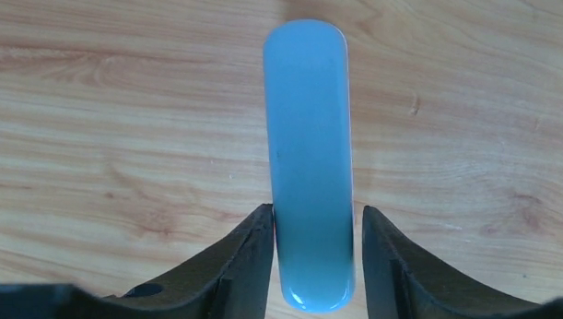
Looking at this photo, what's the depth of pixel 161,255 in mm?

Looks like 219 millimeters.

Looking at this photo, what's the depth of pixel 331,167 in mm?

Looks like 136 millimeters.

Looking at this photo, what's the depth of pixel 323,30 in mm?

Looks like 130 millimeters.

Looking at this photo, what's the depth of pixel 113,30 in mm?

Looks like 177 millimeters.

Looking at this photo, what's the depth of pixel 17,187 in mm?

Looks like 218 millimeters.

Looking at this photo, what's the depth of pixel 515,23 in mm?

Looks like 147 millimeters.

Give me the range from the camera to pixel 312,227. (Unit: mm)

Estimated at 140 millimeters.

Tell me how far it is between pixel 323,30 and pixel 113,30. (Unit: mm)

Best guess: 98 millimeters.

